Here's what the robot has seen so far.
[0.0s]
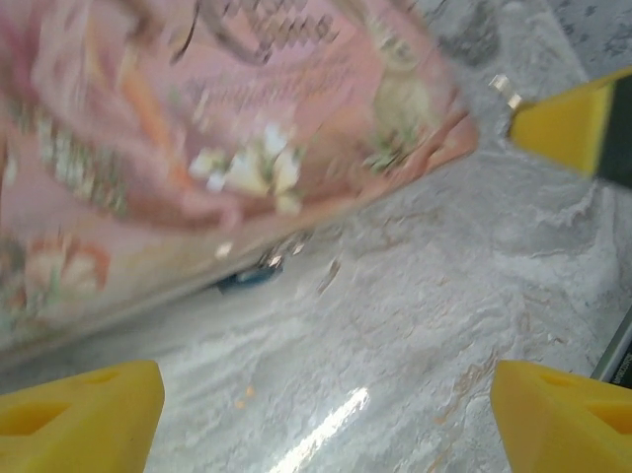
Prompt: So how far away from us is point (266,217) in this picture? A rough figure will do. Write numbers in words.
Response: Thirteen centimetres

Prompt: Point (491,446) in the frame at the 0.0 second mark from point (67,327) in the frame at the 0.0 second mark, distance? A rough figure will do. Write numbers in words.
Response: Twenty-seven centimetres

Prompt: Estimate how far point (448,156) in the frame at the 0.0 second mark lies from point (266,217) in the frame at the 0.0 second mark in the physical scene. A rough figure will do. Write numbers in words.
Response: Ten centimetres

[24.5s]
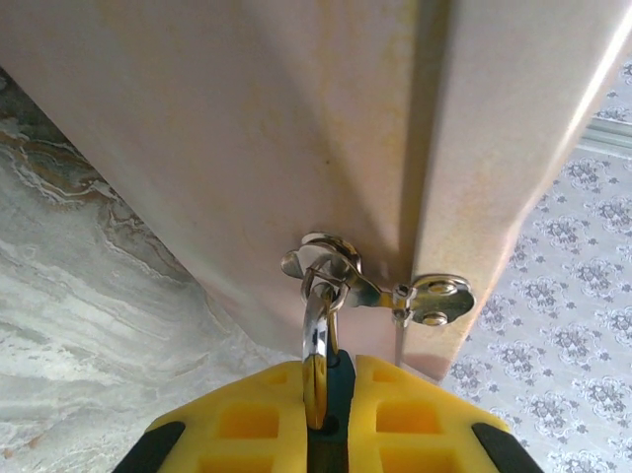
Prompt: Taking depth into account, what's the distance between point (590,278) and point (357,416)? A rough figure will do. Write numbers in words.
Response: Seventy-two centimetres

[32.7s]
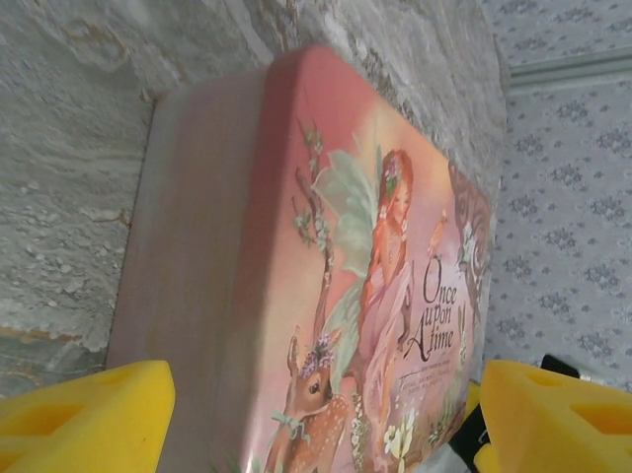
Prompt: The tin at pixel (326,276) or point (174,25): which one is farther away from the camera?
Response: Point (174,25)

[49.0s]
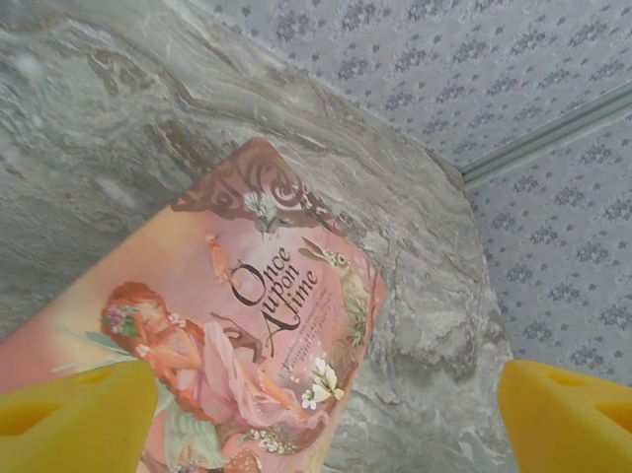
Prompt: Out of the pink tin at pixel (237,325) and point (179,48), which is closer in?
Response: The pink tin at pixel (237,325)

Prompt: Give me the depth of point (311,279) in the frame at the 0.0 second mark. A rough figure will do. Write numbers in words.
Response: Twenty-two centimetres

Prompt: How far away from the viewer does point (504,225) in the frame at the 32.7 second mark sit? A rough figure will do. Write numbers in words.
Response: Seventy-four centimetres

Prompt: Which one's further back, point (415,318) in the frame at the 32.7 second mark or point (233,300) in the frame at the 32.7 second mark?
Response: Point (415,318) in the frame at the 32.7 second mark

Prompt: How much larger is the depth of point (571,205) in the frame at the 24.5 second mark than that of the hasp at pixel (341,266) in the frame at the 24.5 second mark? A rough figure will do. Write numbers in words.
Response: Fifty-nine centimetres

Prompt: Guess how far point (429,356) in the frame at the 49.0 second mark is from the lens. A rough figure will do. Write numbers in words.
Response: Fifty-one centimetres

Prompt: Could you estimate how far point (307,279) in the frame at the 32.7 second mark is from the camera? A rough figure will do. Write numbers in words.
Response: Thirteen centimetres

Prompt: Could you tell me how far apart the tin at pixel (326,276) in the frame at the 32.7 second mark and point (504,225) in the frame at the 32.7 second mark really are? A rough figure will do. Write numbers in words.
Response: Seventy-one centimetres

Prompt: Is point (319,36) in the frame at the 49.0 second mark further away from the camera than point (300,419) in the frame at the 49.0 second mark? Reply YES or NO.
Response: YES

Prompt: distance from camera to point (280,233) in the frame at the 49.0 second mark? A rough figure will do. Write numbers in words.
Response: Twenty-nine centimetres

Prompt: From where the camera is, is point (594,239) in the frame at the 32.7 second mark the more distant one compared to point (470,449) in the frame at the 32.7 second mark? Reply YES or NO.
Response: YES

